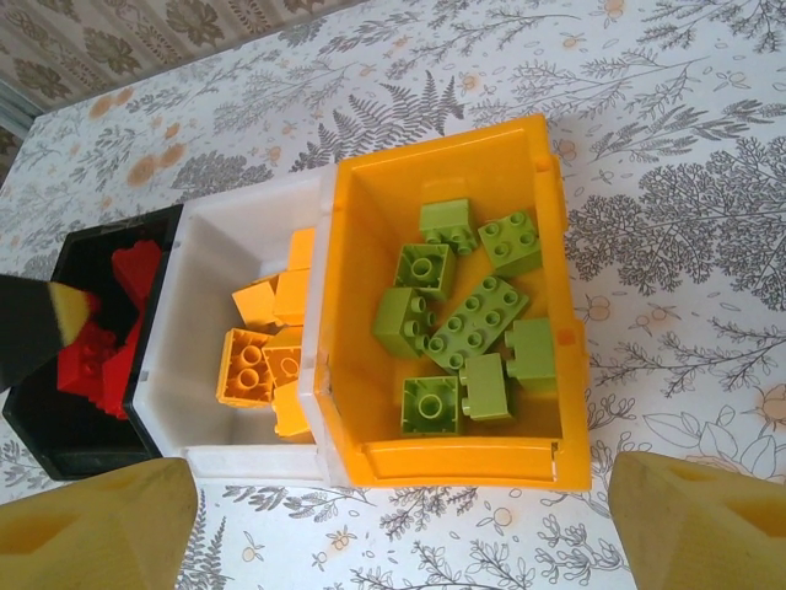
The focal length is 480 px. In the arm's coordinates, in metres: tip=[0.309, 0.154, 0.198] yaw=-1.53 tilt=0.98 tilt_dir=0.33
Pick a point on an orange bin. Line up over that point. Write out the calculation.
Orange bin: pixel (500, 166)
Where the gripper would land: (541, 516)
Offset right in the image ≈ 0.012 m, ignoring height (the point only appears left of the landing spot because of the viewpoint)
Offset up in the image ≈ 0.176 m
Image right, in the arm's axes = (cos(yaw), sin(yaw)) = (cos(-1.53), sin(-1.53)) = (0.041, -0.999)
Image up, in the arm's axes = (-sin(yaw), cos(yaw)) = (0.999, 0.041)
Move = offset right × image right + offset up × image up = 0.012 × (0.041, -0.999) + 0.176 × (0.999, 0.041) = (0.176, -0.005) m
New position = tip + move = (0.309, 0.154) + (0.176, -0.005) = (0.485, 0.149) m
Distance to move = √(0.176² + (-0.005)²) = 0.176 m
Lined up before the move (within 0.02 m)? 0.176 ≥ 0.02, so no
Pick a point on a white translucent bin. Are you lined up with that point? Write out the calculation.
White translucent bin: pixel (233, 234)
Where the gripper would land: (541, 516)
Offset right in the image ≈ -0.180 m
Offset up in the image ≈ 0.189 m
Image right, in the arm's axes = (cos(yaw), sin(yaw)) = (cos(-1.53), sin(-1.53)) = (0.041, -0.999)
Image up, in the arm's axes = (-sin(yaw), cos(yaw)) = (0.999, 0.041)
Move = offset right × image right + offset up × image up = -0.180 × (0.041, -0.999) + 0.189 × (0.999, 0.041) = (0.181, 0.188) m
New position = tip + move = (0.309, 0.154) + (0.181, 0.188) = (0.490, 0.342) m
Distance to move = √(0.181² + 0.188²) = 0.261 m
Lined up (within 0.02 m)? 0.261 ≥ 0.02, so no
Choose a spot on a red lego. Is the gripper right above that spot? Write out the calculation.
Red lego: pixel (135, 264)
Where the gripper would land: (541, 516)
Offset right in the image ≈ -0.252 m
Offset up in the image ≈ 0.171 m
Image right, in the arm's axes = (cos(yaw), sin(yaw)) = (cos(-1.53), sin(-1.53)) = (0.041, -0.999)
Image up, in the arm's axes = (-sin(yaw), cos(yaw)) = (0.999, 0.041)
Move = offset right × image right + offset up × image up = -0.252 × (0.041, -0.999) + 0.171 × (0.999, 0.041) = (0.160, 0.259) m
New position = tip + move = (0.309, 0.154) + (0.160, 0.259) = (0.469, 0.413) m
Distance to move = √(0.160² + 0.259²) = 0.304 m
Lined up (within 0.02 m)? 0.304 ≥ 0.02, so no
